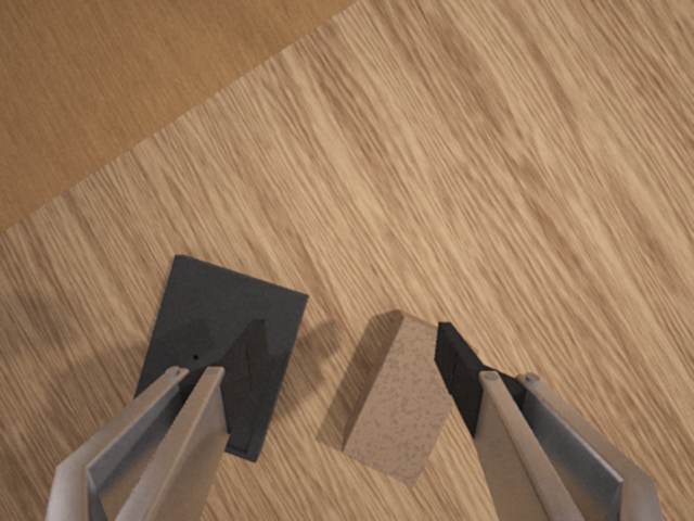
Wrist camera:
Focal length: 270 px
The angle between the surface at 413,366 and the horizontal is 0 degrees.
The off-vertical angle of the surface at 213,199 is 90 degrees.
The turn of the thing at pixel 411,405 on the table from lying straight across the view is 66 degrees.
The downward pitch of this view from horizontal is 86 degrees.
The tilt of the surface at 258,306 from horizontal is 0 degrees.
